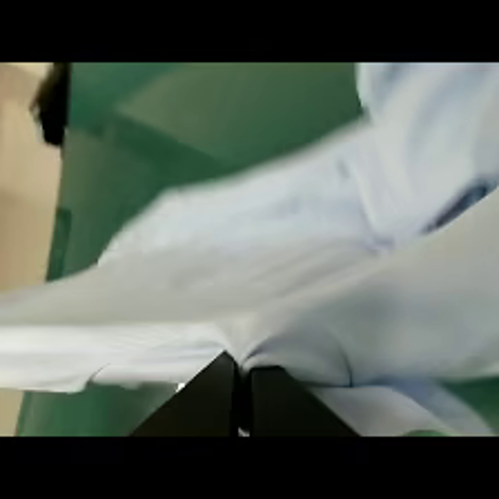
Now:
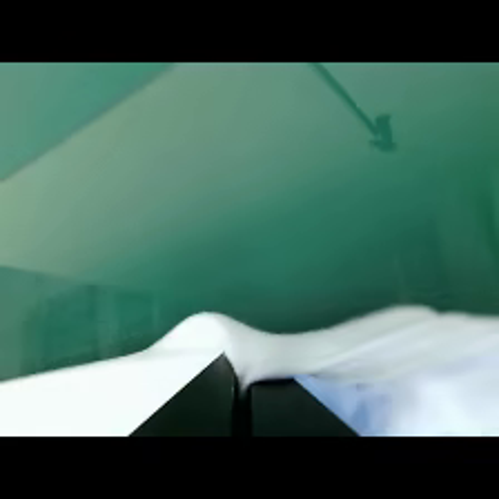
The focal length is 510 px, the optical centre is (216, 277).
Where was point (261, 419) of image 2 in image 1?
on the gripper
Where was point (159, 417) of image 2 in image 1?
on the gripper
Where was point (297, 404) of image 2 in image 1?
on the gripper
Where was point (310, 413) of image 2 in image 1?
on the gripper
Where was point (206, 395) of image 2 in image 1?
on the gripper
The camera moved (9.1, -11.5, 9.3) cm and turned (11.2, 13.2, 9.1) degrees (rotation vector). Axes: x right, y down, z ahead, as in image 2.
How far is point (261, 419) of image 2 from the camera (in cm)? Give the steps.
In image 1: it moves with the camera, so can't triangulate
Depth ≈ 13.5 cm
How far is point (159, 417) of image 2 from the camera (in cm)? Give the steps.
In image 1: it moves with the camera, so can't triangulate
Depth ≈ 13.6 cm
